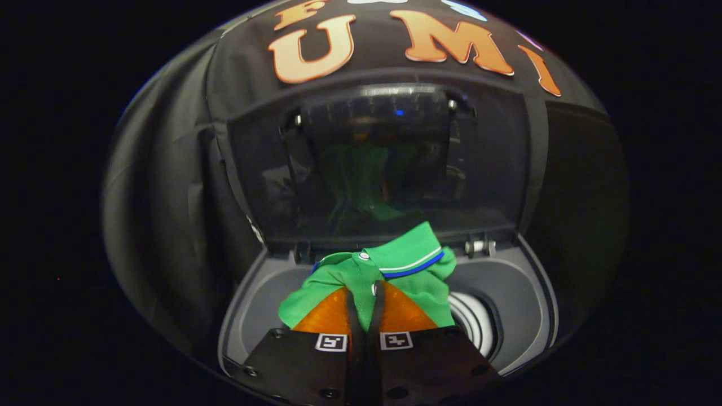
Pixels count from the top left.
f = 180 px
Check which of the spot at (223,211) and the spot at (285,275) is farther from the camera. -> the spot at (223,211)
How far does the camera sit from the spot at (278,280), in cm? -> about 19.0 cm
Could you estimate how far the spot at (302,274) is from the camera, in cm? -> about 20.4 cm
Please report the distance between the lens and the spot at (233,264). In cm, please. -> about 52.1 cm
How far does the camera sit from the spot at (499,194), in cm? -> about 18.5 cm
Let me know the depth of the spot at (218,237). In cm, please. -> about 47.6 cm
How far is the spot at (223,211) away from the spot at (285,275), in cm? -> about 51.0 cm
